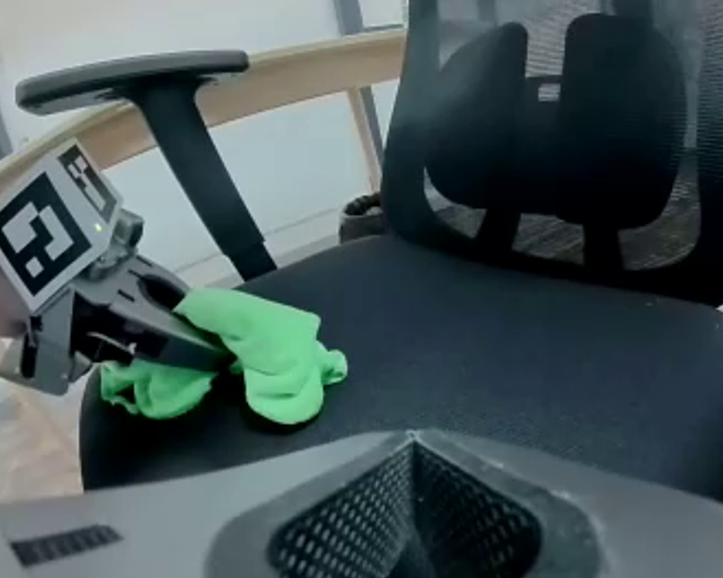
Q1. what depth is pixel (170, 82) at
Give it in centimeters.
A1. 30.4 cm

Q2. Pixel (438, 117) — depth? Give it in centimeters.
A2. 41.4 cm

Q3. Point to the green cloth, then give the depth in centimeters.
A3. (240, 352), 22.7 cm

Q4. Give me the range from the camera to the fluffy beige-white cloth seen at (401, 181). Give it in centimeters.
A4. not in this picture

